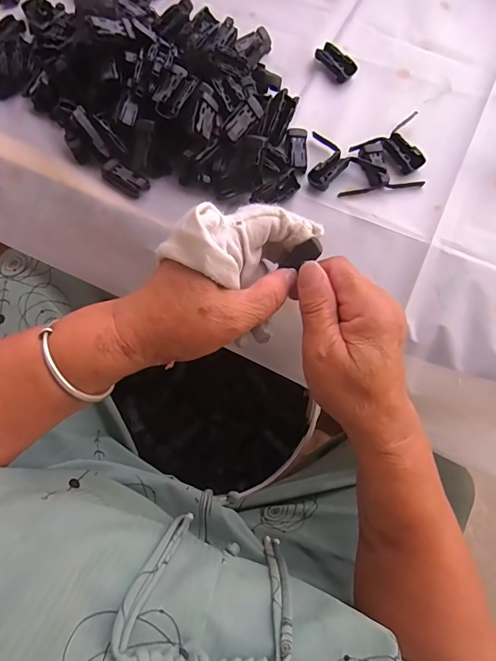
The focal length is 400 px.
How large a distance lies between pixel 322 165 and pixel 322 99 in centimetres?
9.8

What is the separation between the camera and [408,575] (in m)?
0.242

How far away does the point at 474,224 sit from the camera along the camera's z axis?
14.66 inches

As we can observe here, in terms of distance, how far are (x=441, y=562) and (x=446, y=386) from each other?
0.141 m

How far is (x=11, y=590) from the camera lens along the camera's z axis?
0.553 feet

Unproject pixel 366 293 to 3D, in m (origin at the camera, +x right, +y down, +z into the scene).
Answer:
(0.068, -0.021, 0.230)

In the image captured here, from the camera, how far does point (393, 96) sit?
0.425 metres

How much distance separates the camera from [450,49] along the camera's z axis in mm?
450

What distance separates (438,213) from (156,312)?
29.1cm

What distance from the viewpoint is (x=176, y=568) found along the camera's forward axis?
0.222m

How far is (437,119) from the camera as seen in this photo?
1.362 ft

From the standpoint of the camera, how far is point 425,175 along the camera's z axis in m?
0.389

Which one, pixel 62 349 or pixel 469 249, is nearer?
pixel 62 349

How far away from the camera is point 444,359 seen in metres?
0.331

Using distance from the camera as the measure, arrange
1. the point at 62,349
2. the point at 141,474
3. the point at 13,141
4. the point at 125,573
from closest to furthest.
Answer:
the point at 125,573, the point at 62,349, the point at 141,474, the point at 13,141

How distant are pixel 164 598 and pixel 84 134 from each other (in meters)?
0.374

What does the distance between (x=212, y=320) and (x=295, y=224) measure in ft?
0.255

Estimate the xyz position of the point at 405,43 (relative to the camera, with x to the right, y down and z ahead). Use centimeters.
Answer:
(17.9, -32.7, 45.5)

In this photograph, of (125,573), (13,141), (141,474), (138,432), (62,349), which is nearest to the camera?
(125,573)

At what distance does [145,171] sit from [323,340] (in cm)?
25.1

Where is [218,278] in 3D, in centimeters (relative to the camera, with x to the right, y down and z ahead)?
(-1.6, -2.9, 22.0)

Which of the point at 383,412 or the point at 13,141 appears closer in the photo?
the point at 383,412

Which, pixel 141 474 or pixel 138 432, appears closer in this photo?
pixel 141 474
